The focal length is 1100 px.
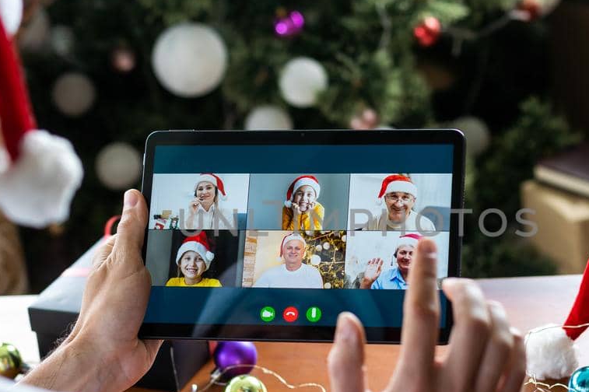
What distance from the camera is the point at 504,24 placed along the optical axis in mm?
2655

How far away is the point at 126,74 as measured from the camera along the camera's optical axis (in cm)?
259

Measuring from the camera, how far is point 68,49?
2534 mm

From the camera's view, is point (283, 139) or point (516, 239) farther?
point (516, 239)

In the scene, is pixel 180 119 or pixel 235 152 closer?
pixel 235 152

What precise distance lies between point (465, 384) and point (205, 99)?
188 centimetres

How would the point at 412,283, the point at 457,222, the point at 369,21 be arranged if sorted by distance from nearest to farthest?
1. the point at 412,283
2. the point at 457,222
3. the point at 369,21

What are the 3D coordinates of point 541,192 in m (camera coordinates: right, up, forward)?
(0.53, 0.01, 2.36)

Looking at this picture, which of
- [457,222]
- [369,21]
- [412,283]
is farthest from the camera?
[369,21]

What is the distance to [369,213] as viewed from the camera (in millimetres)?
974

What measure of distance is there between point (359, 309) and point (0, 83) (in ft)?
1.46

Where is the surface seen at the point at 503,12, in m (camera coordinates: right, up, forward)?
(0.49, 0.43, 2.60)

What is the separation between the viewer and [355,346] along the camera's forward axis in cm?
71

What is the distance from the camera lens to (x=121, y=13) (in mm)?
2491

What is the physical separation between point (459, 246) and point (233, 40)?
141 centimetres

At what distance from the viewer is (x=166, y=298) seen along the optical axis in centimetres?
101

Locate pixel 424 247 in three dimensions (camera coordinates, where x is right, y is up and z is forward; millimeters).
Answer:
(83, -33, 703)

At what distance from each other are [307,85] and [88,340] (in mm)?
1190

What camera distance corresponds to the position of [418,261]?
0.70 m

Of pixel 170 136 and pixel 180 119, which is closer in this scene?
pixel 170 136

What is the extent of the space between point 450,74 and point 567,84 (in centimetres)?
35

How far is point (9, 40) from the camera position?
0.62 metres

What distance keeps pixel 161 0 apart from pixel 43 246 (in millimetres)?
714
